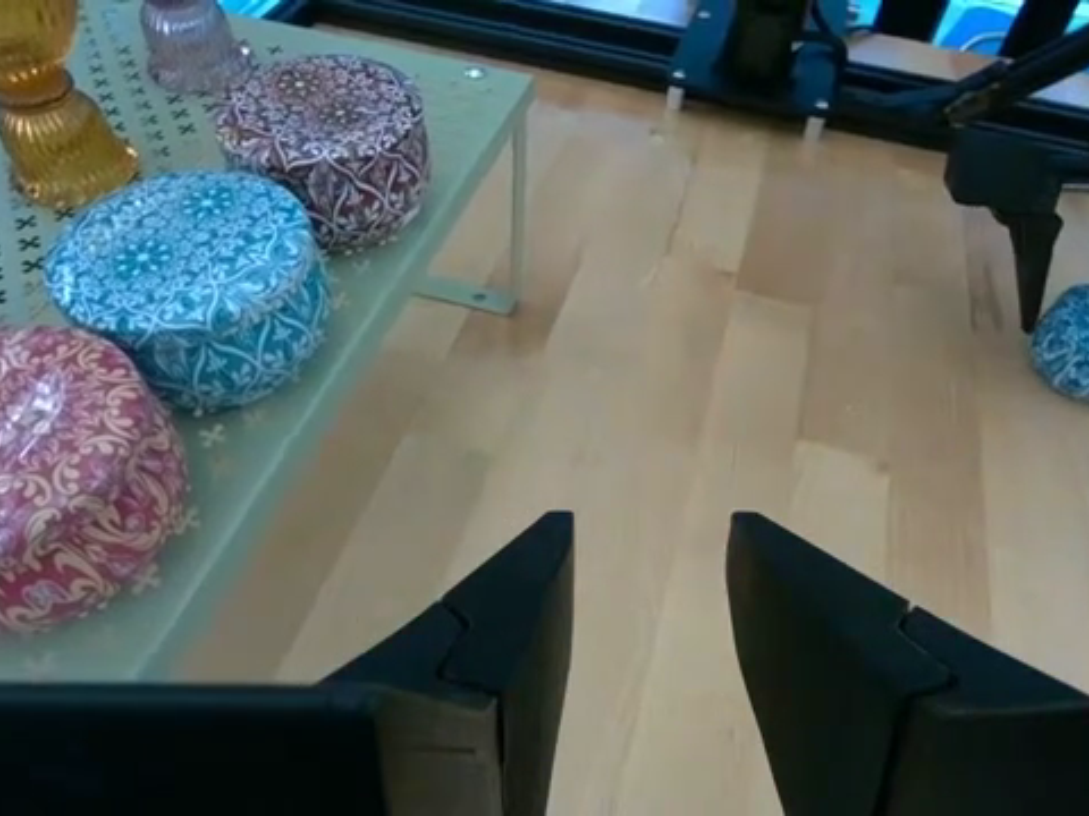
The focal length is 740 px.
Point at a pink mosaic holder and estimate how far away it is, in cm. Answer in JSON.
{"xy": [17, 461], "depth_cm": 14.1}
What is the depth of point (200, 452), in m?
0.193
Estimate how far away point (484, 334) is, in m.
0.416
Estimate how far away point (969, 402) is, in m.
0.411
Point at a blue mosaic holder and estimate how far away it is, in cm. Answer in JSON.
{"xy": [182, 270], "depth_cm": 17.5}
